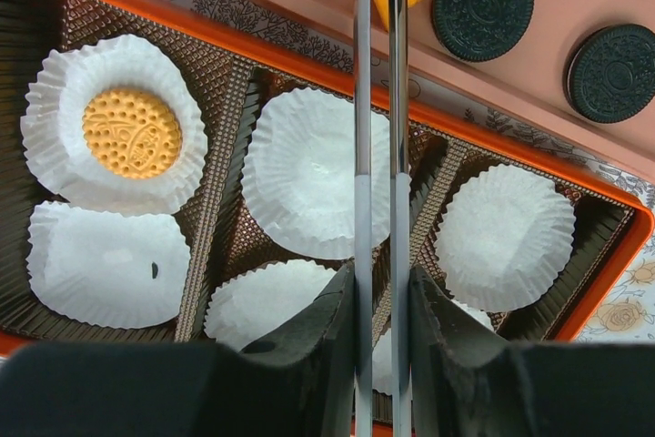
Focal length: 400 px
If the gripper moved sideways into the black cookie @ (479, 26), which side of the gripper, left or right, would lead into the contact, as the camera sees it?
right
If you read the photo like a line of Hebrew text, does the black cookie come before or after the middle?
before
